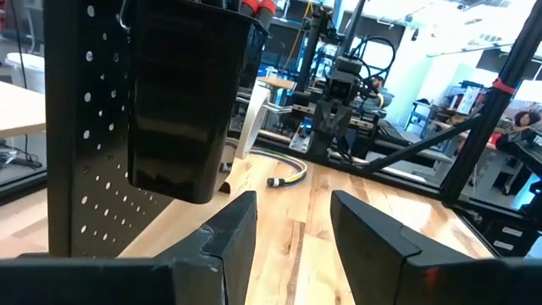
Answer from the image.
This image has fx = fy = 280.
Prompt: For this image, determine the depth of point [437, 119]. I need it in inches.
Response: Point [437, 119] sits about 167.9in away.

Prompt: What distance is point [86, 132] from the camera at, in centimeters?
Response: 19.1cm, roughly.

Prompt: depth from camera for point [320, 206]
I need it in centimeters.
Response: I'd say 51.3cm.

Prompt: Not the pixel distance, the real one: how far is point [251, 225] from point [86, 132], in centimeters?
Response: Around 16.5cm.

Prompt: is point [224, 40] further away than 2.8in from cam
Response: yes

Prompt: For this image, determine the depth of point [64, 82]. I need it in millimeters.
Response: The camera is 166mm from point [64, 82].

